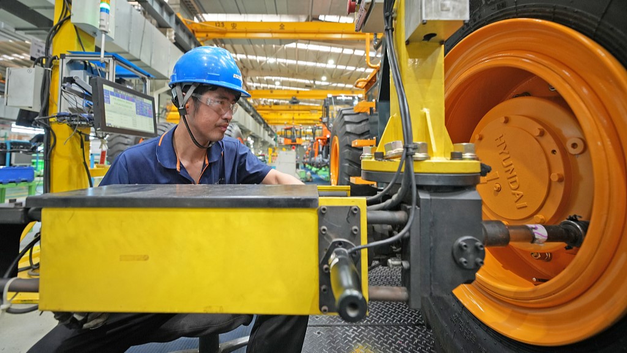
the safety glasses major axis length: 0.154 m
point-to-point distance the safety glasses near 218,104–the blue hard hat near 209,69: 0.110 m
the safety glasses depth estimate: 1.054 m
